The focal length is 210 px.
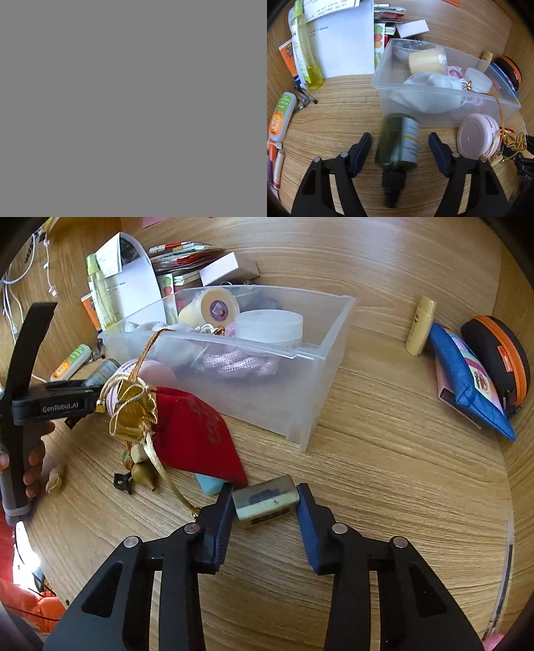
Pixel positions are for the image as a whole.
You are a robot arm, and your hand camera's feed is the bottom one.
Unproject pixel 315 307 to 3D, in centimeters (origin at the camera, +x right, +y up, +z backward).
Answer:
(6.0, 15.1, -19.9)

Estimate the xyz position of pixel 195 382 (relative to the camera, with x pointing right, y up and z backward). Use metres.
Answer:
(-0.055, 0.045, -0.156)

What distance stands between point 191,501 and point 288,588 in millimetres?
82

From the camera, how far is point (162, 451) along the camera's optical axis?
9.0 cm

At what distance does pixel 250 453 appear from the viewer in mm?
150

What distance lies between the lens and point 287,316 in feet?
0.567

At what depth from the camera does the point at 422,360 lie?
0.790 feet

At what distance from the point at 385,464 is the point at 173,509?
0.518 ft

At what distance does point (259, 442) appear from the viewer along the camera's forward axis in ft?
0.510

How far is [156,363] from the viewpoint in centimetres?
13.4

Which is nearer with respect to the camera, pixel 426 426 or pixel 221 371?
pixel 221 371

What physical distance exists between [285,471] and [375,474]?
0.221ft

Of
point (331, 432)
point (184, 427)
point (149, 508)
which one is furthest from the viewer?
point (331, 432)

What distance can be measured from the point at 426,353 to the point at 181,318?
39.8cm

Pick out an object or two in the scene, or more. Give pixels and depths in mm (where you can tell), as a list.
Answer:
- blue zip pouch (464, 377)
- red velvet pouch (197, 437): 106 mm
- small pale green rectangular block (265, 501): 104 mm
- orange-trimmed black case (501, 357)
- gold ribbon tie (133, 407)

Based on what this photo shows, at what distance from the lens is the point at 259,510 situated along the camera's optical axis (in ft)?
0.333

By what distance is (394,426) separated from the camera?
16.1cm

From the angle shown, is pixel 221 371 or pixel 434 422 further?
pixel 434 422
